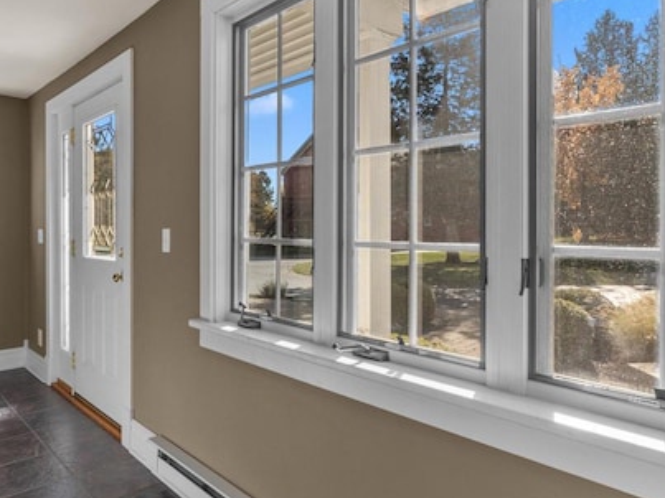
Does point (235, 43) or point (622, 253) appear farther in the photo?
point (235, 43)

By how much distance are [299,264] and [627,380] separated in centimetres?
115

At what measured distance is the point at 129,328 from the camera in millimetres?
2984

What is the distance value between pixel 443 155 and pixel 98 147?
106 inches

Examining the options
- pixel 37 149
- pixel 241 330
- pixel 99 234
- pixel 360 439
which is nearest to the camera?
pixel 360 439

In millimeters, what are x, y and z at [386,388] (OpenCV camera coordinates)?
(150, 400, 1608)

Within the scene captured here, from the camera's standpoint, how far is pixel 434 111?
166 cm

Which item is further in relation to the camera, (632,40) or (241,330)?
(241,330)

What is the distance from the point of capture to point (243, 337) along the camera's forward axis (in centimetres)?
213

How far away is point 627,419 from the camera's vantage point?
4.04ft

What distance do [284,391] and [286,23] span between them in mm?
1413

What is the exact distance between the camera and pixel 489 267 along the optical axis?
1465 millimetres

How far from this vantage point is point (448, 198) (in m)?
1.62

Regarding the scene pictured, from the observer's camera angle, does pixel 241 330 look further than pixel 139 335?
No

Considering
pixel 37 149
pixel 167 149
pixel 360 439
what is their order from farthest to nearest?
pixel 37 149
pixel 167 149
pixel 360 439

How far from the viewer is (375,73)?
1.85 m

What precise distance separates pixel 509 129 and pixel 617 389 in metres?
0.64

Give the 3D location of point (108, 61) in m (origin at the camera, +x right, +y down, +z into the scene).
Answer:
(-1.34, -1.12, 3.27)

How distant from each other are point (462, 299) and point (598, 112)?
1.79ft

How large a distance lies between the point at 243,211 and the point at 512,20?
1.31 meters

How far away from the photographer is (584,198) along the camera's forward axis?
1354 millimetres

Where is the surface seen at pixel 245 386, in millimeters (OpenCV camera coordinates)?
(-355, 555, 2196)

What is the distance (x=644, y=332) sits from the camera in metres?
1.27
